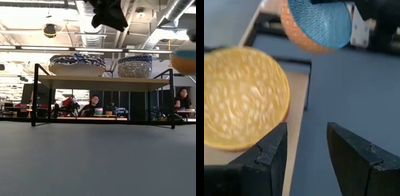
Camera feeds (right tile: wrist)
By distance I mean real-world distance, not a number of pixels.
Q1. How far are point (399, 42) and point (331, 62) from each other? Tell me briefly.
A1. From point (399, 42) to point (331, 62) it is 19.0cm.

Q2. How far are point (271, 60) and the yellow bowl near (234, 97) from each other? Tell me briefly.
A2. From point (271, 60) to the yellow bowl near (234, 97) it is 6.7cm.

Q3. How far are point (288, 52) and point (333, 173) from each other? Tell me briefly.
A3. From point (288, 52) to point (333, 173) it is 33.5cm.

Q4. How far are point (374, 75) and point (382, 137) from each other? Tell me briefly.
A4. From point (374, 75) to point (382, 137) it is 15.7cm.

